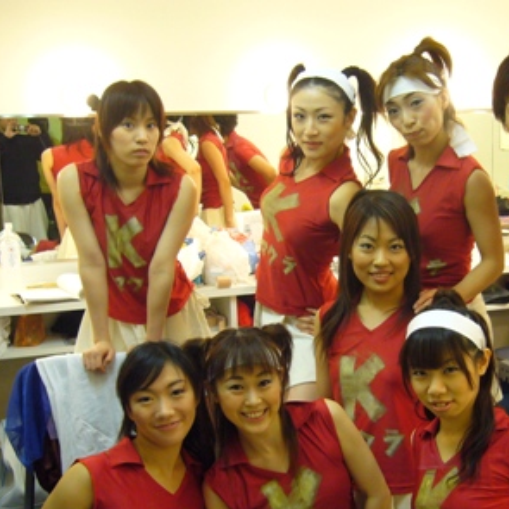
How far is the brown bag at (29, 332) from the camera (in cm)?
326.0
